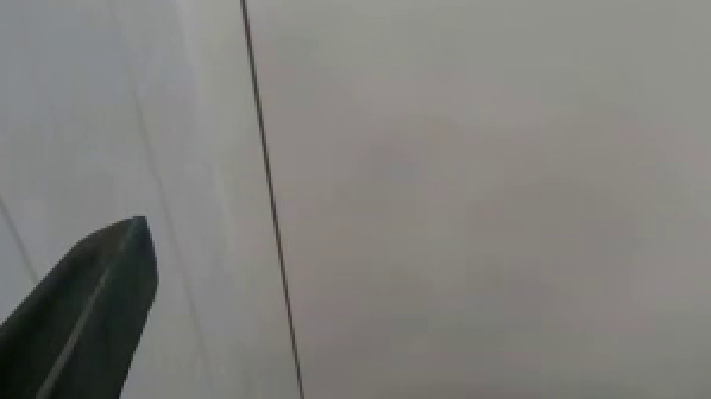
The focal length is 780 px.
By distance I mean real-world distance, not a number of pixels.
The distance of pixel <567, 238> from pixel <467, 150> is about 99mm.
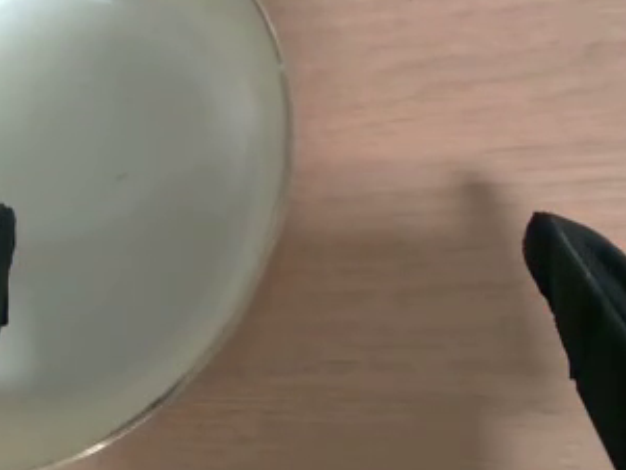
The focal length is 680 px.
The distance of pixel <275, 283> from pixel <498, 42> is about 84mm.
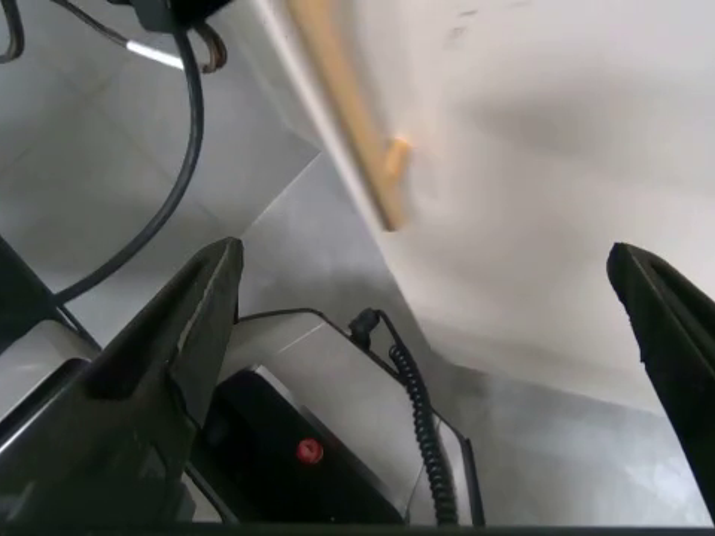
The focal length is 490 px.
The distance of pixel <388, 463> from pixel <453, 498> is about 90mm.
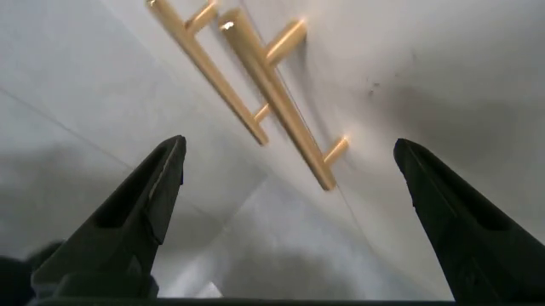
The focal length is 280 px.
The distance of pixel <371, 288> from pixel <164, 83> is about 646mm.
